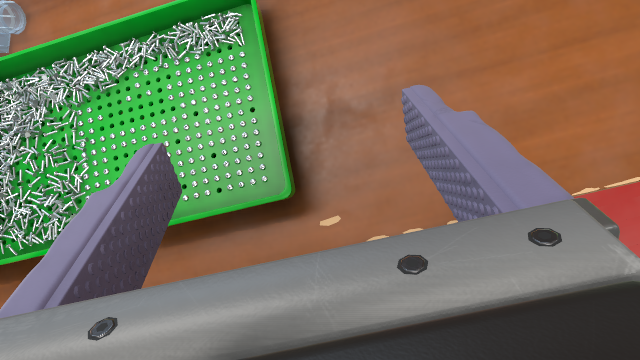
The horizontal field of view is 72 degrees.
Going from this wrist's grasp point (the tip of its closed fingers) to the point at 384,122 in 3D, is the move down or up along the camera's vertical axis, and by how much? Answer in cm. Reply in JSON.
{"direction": "up", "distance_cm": 2.3}

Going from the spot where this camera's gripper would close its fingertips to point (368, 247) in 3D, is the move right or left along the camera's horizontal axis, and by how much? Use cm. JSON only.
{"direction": "right", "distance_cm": 2.2}

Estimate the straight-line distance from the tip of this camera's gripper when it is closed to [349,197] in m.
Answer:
0.117

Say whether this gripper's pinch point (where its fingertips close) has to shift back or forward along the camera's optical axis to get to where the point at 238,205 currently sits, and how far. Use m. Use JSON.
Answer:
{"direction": "forward", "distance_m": 0.092}

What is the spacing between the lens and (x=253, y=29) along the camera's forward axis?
0.314 meters

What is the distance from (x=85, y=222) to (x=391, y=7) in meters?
0.251

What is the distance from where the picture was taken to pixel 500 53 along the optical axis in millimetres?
287

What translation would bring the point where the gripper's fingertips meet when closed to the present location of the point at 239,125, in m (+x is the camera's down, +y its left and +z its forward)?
(-0.022, 0.042, 0.121)

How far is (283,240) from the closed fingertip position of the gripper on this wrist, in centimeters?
12.8

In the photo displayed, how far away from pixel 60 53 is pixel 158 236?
0.253 meters

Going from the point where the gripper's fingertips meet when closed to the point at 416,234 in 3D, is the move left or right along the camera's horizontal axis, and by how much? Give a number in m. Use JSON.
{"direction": "right", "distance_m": 0.030}

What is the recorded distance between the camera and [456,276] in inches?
2.55

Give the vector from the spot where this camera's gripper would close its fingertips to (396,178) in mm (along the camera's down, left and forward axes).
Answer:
(15, -64, 105)

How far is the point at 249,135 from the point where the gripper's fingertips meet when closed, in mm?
124

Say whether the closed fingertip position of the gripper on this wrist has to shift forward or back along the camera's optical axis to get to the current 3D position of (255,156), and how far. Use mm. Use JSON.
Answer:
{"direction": "forward", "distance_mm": 115}

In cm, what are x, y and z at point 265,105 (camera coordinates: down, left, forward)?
(-5.1, 3.7, 30.3)

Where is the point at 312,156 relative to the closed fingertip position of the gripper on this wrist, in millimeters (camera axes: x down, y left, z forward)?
(0, -8, 118)

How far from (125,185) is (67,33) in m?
0.282

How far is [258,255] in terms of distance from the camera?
0.300 metres

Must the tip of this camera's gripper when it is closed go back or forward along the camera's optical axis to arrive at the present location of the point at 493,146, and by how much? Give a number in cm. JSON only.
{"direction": "back", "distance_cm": 6.6}
